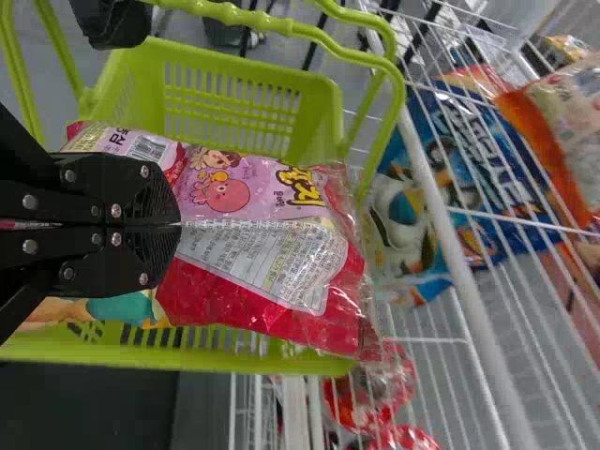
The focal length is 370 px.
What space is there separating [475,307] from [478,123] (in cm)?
30.7

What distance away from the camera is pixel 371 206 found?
0.535 meters

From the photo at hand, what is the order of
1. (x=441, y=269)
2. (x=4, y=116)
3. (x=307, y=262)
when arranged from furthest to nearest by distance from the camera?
(x=441, y=269) > (x=307, y=262) > (x=4, y=116)

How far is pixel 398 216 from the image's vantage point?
19.41 inches

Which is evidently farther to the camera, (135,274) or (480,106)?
(480,106)

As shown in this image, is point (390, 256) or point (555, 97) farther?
point (390, 256)

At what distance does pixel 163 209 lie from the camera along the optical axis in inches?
6.41

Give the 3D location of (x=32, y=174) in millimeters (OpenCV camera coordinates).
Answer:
(-77, -14, 103)

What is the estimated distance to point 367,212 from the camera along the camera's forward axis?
538mm

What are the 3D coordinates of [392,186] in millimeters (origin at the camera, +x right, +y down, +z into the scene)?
(122, -51, 512)

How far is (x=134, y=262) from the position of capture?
141mm

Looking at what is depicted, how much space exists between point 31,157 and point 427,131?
46.3cm

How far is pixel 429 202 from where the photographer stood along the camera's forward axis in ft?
0.864

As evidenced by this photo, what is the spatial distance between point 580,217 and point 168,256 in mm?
331

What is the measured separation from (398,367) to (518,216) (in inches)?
11.15

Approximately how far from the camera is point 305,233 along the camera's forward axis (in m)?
0.193

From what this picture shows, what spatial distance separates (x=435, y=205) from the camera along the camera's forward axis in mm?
259

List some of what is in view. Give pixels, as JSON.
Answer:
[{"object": "basket", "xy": [235, 89]}]
